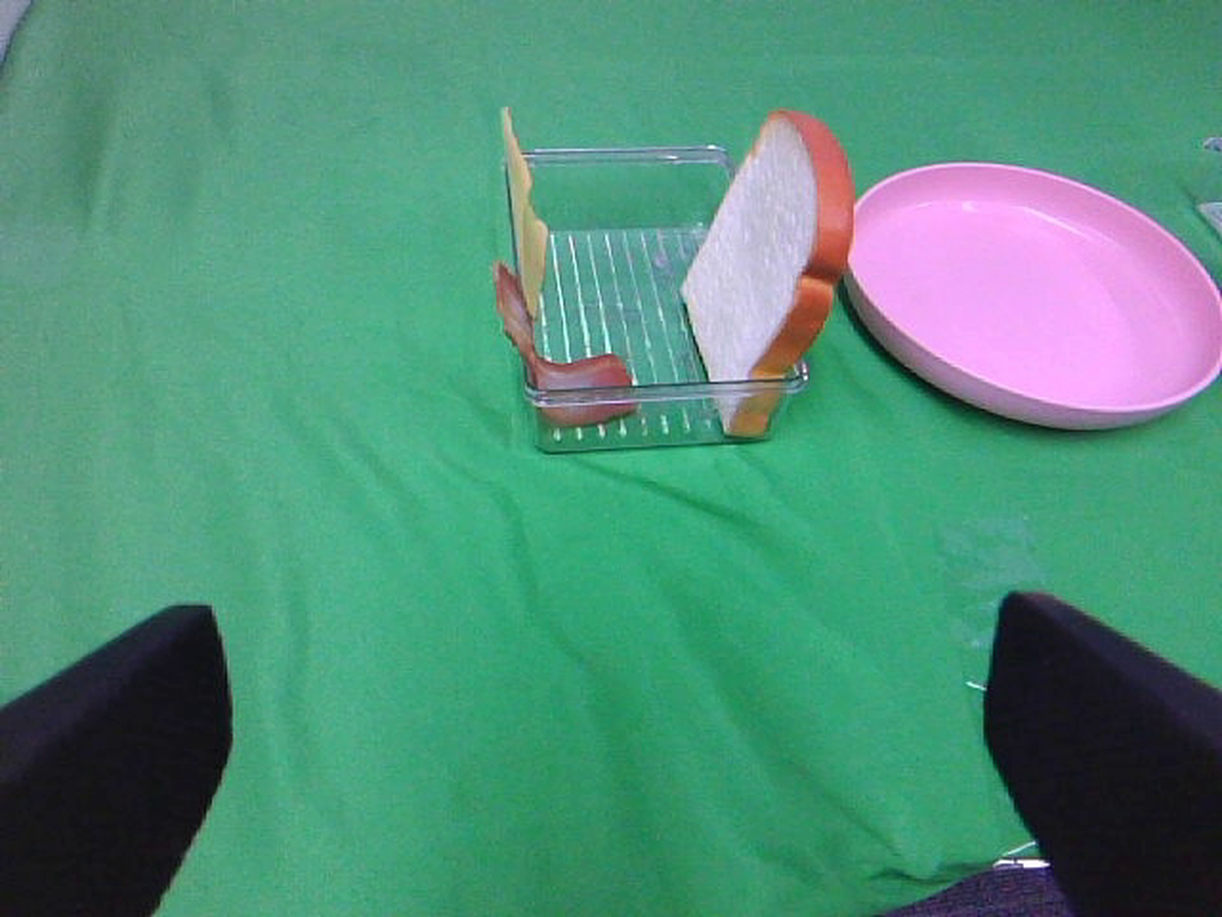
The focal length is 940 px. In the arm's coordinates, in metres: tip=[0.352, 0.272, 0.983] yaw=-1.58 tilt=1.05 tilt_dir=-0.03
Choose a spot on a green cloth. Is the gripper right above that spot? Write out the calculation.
Green cloth: at (613, 682)
Spot straight below the gripper: below the picture
Offset right in the picture ~ 0.020 m
Offset up in the picture ~ 0.108 m
Picture right, in the arm's axes = (cos(yaw), sin(yaw)) = (cos(-1.58), sin(-1.58)) = (-0.009, -1.000)
Picture up, in the arm's axes = (-sin(yaw), cos(yaw)) = (1.000, -0.009)
Move = offset right * picture right + offset up * picture up = 0.020 * (-0.009, -1.000) + 0.108 * (1.000, -0.009) = (0.108, -0.021) m
New position = tip + move = (0.352, 0.272) + (0.108, -0.021) = (0.460, 0.251) m
Length of the move = sqrt(0.108**2 + (-0.021)**2) = 0.110 m
Lined up (within 0.02 m)? 0.110 >= 0.02, so no
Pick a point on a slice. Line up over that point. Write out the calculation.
Slice: at (770, 262)
Spot straight below the gripper: below the picture
Offset right in the picture ~ 0.087 m
Offset up in the picture ~ 0.275 m
Picture right, in the arm's axes = (cos(yaw), sin(yaw)) = (cos(-1.58), sin(-1.58)) = (-0.009, -1.000)
Picture up, in the arm's axes = (-sin(yaw), cos(yaw)) = (1.000, -0.009)
Move = offset right * picture right + offset up * picture up = 0.087 * (-0.009, -1.000) + 0.275 * (1.000, -0.009) = (0.274, -0.089) m
New position = tip + move = (0.352, 0.272) + (0.274, -0.089) = (0.626, 0.183) m
Length of the move = sqrt(0.274**2 + (-0.089)**2) = 0.288 m
Lined up to begin with (within 0.02 m)? 0.288 >= 0.02, so no
